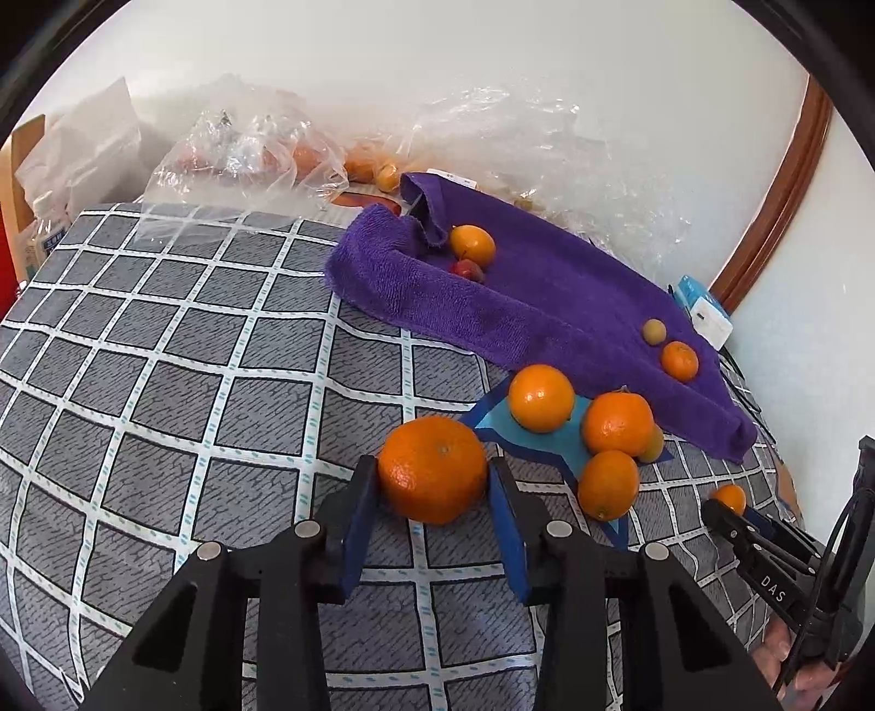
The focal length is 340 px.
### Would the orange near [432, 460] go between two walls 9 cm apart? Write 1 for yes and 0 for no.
1

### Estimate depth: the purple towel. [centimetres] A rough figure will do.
approx. 26 cm

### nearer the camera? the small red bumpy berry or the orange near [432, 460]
the orange

